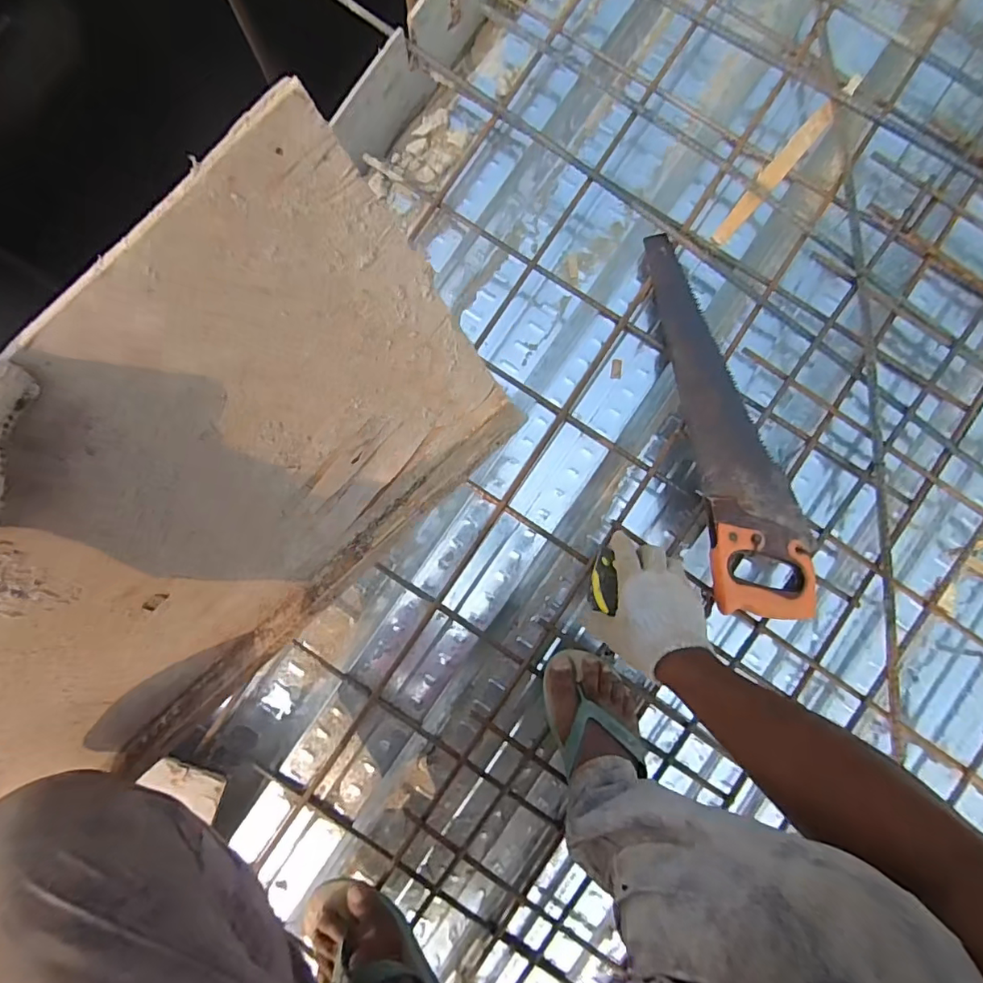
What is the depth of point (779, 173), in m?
0.710
